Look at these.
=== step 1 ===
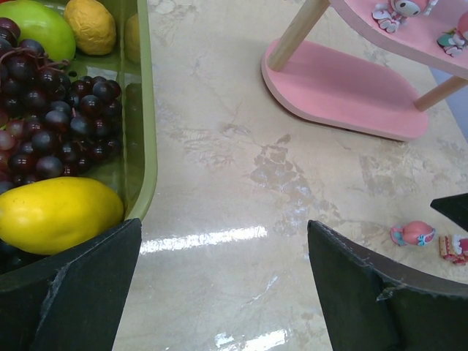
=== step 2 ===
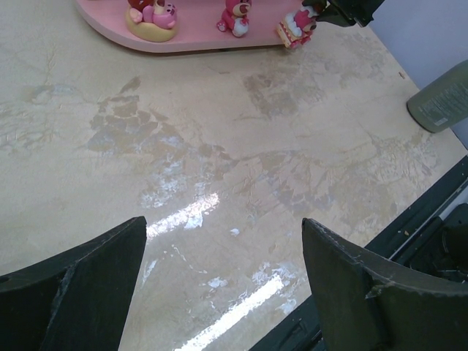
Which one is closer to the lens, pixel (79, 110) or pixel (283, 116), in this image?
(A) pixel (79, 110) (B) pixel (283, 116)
A

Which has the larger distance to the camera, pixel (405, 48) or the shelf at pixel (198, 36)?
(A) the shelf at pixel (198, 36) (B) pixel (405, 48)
B

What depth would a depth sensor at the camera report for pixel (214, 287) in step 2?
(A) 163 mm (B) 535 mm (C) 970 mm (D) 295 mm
D

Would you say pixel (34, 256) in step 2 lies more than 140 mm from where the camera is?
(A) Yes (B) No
A

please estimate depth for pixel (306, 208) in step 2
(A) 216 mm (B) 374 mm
B

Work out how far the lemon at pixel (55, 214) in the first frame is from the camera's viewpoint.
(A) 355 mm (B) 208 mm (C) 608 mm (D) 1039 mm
B

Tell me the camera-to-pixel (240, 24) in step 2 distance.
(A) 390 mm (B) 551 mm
A

